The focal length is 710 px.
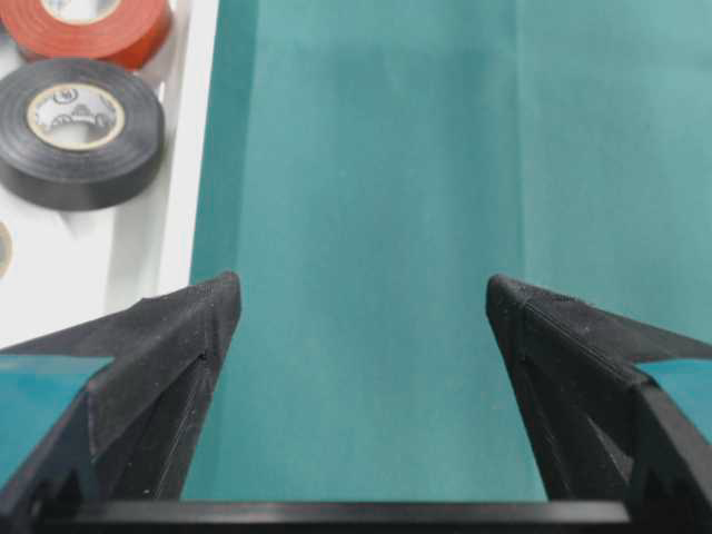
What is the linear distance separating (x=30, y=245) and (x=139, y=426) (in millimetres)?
196

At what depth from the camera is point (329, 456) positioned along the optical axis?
0.915ft

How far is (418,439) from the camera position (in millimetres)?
284

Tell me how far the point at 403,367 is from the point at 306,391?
4.1 cm

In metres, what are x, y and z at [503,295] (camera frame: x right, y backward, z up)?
(0.034, -0.153, -0.007)

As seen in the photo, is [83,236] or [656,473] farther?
[83,236]

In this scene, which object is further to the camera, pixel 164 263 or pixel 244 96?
pixel 244 96

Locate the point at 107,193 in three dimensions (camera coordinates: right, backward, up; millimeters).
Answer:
(-95, -283, 28)

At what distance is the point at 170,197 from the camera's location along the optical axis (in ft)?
0.875

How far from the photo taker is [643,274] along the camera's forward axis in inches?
12.52

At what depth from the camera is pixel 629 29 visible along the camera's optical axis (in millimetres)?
365

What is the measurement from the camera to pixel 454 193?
1.067 ft

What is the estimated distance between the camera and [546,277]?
0.314 meters

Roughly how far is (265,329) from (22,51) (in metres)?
0.168

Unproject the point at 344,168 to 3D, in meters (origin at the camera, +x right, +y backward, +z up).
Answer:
(0.000, -0.325, 0.043)

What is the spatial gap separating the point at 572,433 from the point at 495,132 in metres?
0.231

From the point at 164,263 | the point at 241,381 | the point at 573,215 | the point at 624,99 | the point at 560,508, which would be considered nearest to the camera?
the point at 560,508

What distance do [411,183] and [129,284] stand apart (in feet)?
0.433

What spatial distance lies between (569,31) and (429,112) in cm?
9.1

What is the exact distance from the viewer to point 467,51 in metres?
0.353

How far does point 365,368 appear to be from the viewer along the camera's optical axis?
0.293m

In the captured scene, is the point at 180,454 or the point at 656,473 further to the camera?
the point at 180,454

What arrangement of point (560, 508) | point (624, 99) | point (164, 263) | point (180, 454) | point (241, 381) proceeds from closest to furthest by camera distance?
point (560, 508), point (180, 454), point (164, 263), point (241, 381), point (624, 99)
